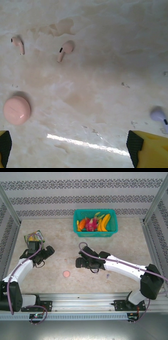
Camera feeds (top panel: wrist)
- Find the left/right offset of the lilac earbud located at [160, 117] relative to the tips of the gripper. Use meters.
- 0.115m to the right
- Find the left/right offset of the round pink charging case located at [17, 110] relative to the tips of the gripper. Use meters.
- 0.085m to the left
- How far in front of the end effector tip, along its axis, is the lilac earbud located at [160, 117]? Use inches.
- 2.7in
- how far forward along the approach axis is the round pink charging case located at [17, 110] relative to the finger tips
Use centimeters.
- 11.6cm
